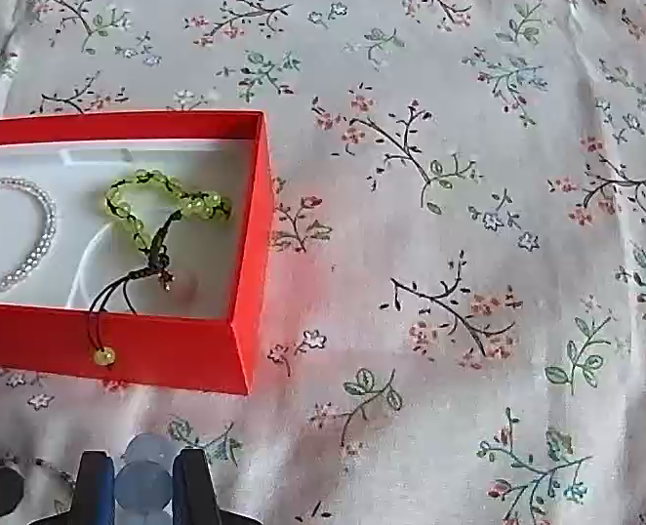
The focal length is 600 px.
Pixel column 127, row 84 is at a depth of 0.305 meters.
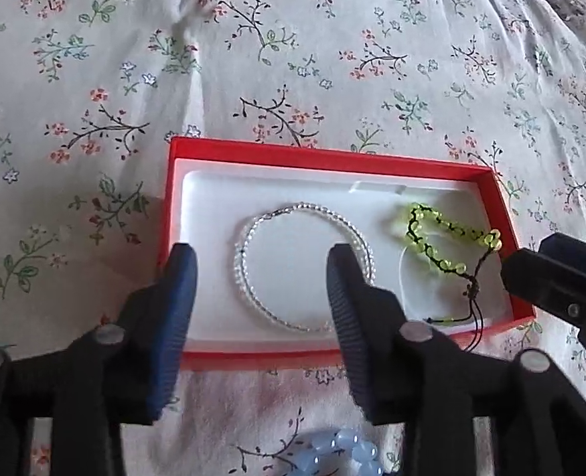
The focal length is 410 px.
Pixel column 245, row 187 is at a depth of 0.187 meters.
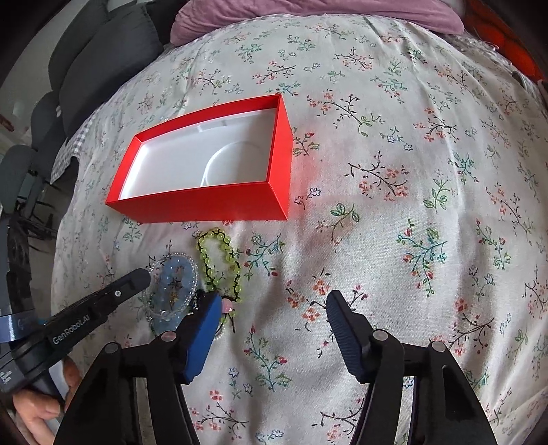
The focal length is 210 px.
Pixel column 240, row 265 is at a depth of 0.167 meters.
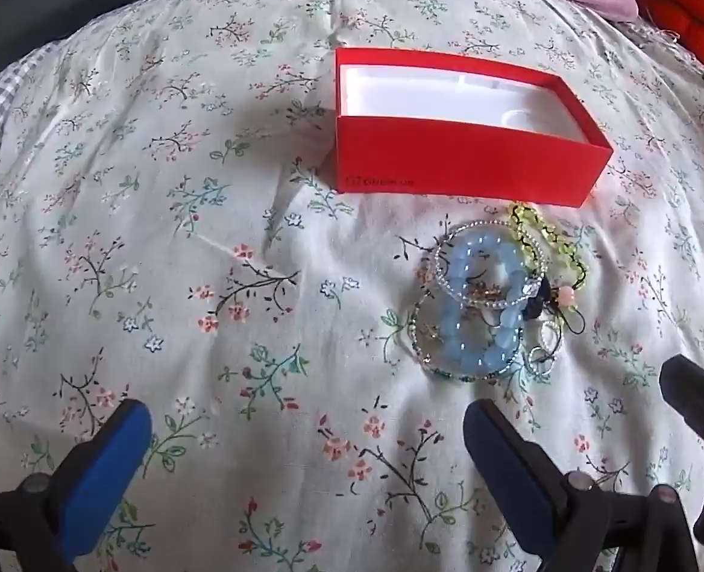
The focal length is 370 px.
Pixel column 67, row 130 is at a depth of 0.307 meters.
